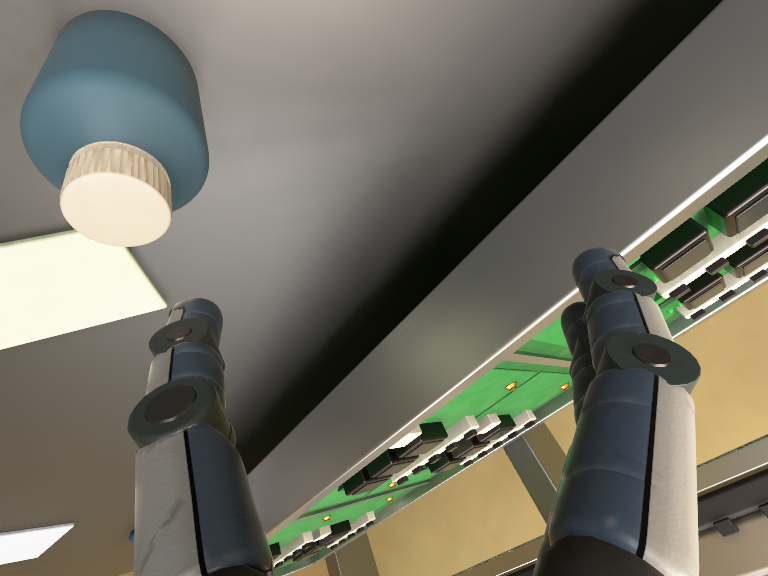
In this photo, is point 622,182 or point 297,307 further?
point 297,307

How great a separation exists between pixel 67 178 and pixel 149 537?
5.02 inches

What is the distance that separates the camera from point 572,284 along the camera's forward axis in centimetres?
25.8

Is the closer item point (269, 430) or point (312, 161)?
point (312, 161)

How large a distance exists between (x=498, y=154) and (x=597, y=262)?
0.973ft

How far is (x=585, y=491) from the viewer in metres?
0.048

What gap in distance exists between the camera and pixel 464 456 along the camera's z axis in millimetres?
573

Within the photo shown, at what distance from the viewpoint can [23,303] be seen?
11.07 inches

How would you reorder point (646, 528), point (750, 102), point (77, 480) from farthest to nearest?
1. point (77, 480)
2. point (750, 102)
3. point (646, 528)

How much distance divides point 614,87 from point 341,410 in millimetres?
440

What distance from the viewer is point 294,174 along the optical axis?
29.5 centimetres

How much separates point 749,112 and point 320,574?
2844mm

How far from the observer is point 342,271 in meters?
0.405

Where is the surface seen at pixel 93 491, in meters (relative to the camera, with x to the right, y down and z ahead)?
(-0.458, 0.321, 0.567)

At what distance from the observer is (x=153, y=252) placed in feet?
0.983

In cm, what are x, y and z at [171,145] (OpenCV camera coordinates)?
(-9.1, -6.1, 15.3)

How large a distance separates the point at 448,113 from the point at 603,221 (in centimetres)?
15.3

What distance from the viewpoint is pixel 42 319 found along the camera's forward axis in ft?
0.978

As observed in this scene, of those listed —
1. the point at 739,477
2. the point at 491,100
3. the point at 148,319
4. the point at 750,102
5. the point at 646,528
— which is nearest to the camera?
the point at 646,528

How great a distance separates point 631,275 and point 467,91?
0.858 feet

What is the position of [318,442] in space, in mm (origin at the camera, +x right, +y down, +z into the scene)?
(-78, 185, 430)

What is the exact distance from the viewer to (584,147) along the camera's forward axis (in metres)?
0.271

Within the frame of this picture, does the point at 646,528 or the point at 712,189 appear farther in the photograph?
the point at 712,189
